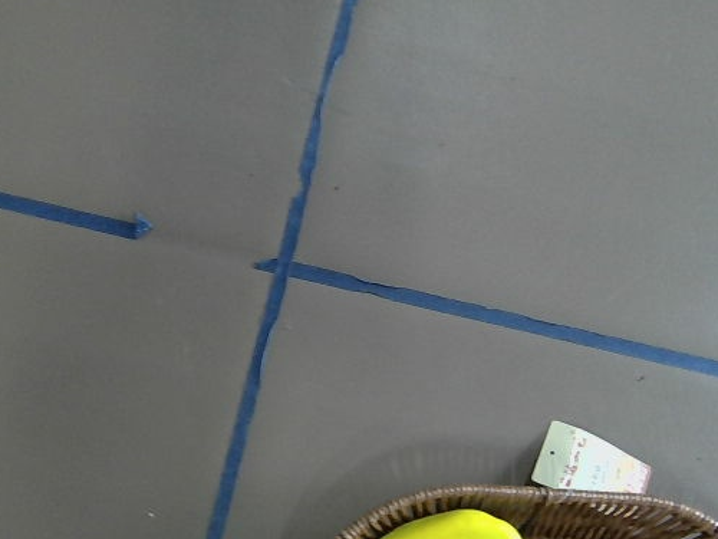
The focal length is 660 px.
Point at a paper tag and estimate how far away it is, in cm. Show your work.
Pixel: (575, 459)
Edge pixels: (542, 450), (647, 485)
Size in the image = √((647 - 542)² + (485 - 450)²) = 111 px
Physical size ≈ 7.2 cm
Distance from the camera = focal length · physical size / size in the image = 660 · 7.2 / 111 = 42.8 cm
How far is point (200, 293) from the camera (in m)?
0.417
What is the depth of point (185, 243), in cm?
41.8
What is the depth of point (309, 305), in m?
0.420
